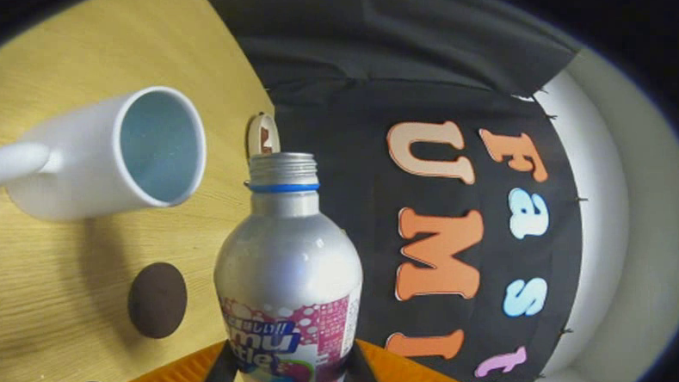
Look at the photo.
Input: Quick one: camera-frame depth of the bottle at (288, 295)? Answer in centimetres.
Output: 9.5
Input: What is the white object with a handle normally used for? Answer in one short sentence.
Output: It is normally used for drinking hot or cold drinks.
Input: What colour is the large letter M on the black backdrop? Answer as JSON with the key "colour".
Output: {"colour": "orange"}
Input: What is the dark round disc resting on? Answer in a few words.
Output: On the wooden table
